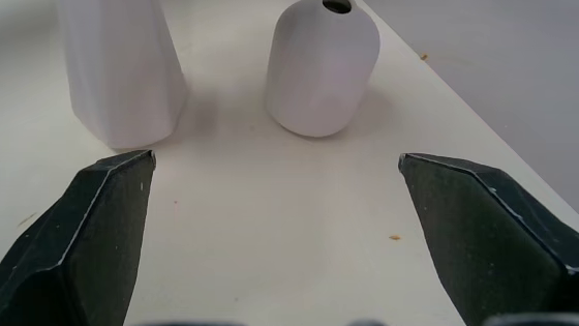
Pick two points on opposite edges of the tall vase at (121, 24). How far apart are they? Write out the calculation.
Real size ~ 5.8 cm
Opposite edges: (64, 43), (162, 12)
Size in the image = sqrt((162 - 64)**2 + (43 - 12)**2) = 103 px
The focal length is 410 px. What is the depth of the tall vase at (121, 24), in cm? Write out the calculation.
Distance = focal length * real size / size in the image = 410 * 5.8 / 103 = 23.1 cm
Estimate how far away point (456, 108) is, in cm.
33.5
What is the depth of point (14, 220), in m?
0.25
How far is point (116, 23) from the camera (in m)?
0.22
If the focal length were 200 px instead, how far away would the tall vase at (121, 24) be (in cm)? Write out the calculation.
Distance = focal length * real size / size in the image = 200 * 5.8 / 103 = 11.3 cm
